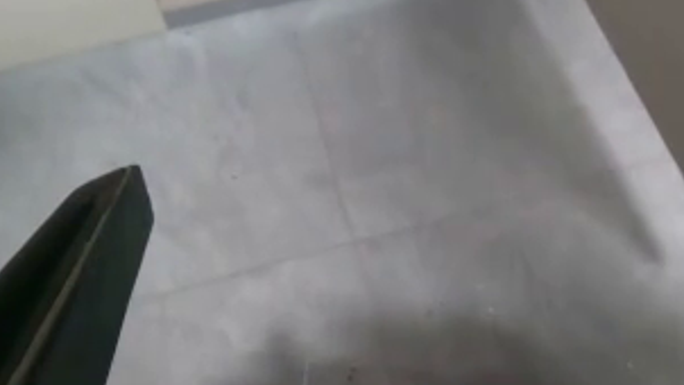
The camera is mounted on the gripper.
> Is the point at (621, 55) farther from the camera than the point at (628, 103)? (yes/no)
No.
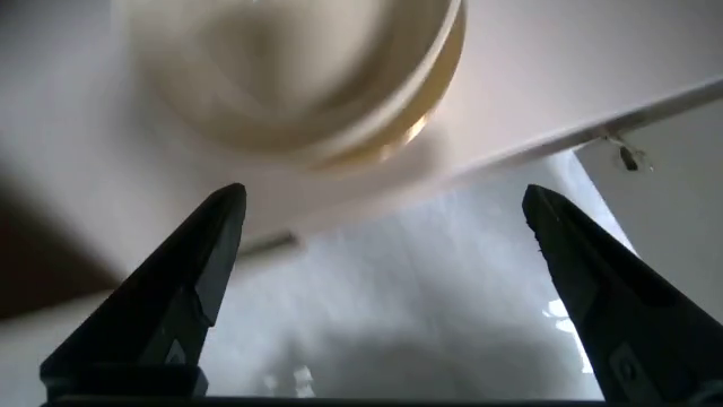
> Is the point at (264, 219) farther from the camera than the point at (540, 17)? (yes/no)
Yes.
